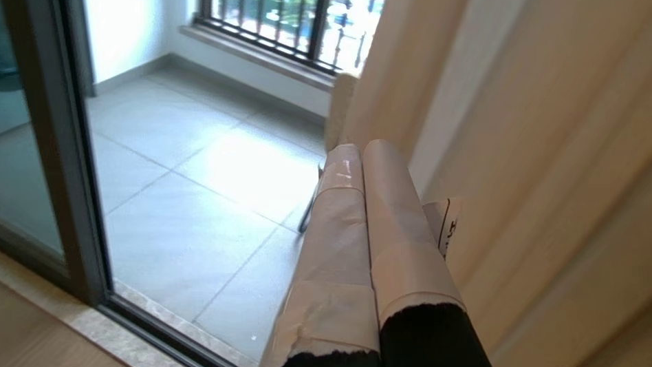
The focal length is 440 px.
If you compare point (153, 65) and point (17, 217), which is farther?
point (153, 65)

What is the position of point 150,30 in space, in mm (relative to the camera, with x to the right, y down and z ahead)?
(-1022, -890, 2567)

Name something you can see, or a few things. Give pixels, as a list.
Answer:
- curtains (572, 141)

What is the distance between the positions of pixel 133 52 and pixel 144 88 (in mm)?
209

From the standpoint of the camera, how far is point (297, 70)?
2.523 meters

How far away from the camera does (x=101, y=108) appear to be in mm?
2367

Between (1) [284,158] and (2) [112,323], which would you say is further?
(1) [284,158]

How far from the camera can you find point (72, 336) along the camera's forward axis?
1.360 meters

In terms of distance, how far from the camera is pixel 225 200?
6.589 feet

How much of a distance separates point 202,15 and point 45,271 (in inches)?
70.99

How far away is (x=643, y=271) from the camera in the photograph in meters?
0.420

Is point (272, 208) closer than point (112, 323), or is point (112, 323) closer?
point (112, 323)

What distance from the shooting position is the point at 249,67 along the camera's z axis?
2.619m

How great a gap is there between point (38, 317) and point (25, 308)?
5.6 cm

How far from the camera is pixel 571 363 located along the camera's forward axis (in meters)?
0.508

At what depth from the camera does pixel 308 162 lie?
2.308 meters

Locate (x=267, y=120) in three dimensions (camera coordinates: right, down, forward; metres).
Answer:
(-0.333, -0.361, 2.541)

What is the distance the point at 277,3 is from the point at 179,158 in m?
1.033
